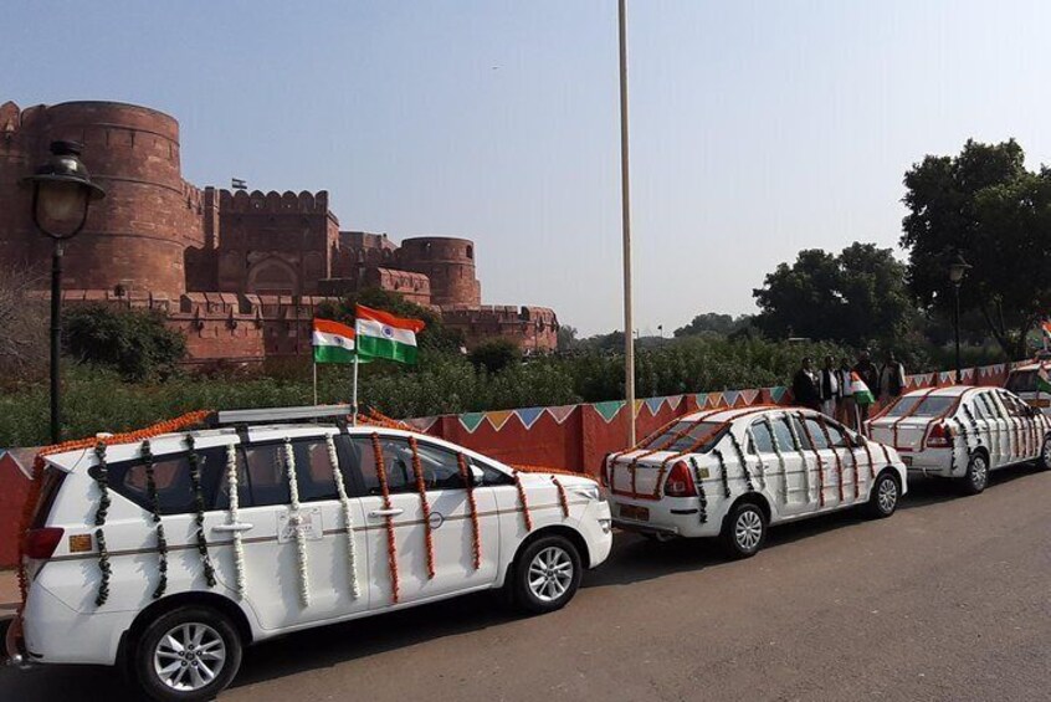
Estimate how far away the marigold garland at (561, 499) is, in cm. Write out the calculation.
Edge pixels: (554, 475), (568, 517)
Physical size ~ 36.1 cm
Size in pixels = sqrt((568 - 554)**2 + (517 - 475)**2) = 44 px
Focal length ~ 770 px
Distance = focal length * physical size / size in pixels = 770 * 36.1 / 44 = 631.8 cm
